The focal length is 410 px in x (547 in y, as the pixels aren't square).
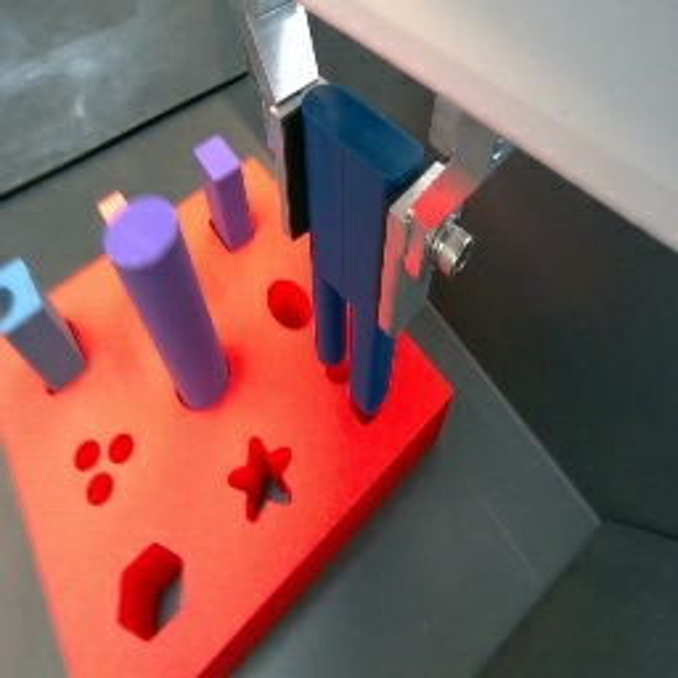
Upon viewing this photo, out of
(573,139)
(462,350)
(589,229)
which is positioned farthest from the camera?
(462,350)

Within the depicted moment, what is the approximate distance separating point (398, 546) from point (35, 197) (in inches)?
17.13

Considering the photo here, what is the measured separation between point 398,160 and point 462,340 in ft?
0.77

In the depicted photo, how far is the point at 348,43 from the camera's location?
1.157 ft

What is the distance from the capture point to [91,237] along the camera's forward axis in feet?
1.29

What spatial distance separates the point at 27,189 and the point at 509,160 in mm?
463

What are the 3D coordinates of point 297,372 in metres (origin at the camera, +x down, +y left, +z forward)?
(0.016, 0.021, 0.266)

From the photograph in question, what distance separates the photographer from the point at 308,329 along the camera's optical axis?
10.99 inches

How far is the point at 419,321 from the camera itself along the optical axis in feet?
1.11

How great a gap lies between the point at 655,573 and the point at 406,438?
14.4cm

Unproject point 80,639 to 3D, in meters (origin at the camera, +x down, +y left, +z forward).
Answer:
(0.112, 0.125, 0.204)

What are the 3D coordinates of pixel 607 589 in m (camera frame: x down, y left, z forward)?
(0.106, -0.157, 0.231)

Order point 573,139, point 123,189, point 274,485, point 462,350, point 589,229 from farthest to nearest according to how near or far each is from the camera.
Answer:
point 123,189 > point 462,350 > point 274,485 > point 589,229 > point 573,139

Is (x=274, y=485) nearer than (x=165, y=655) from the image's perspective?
No

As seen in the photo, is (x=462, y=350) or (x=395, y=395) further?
(x=462, y=350)

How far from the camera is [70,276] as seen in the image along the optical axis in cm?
37.3

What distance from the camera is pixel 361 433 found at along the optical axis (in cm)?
24.7

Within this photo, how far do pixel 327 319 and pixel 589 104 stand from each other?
0.13 metres

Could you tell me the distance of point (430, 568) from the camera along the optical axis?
0.852ft

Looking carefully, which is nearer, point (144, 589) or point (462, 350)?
point (144, 589)

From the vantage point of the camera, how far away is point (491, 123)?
0.07 metres

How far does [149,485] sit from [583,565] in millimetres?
262

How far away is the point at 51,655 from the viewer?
0.24m
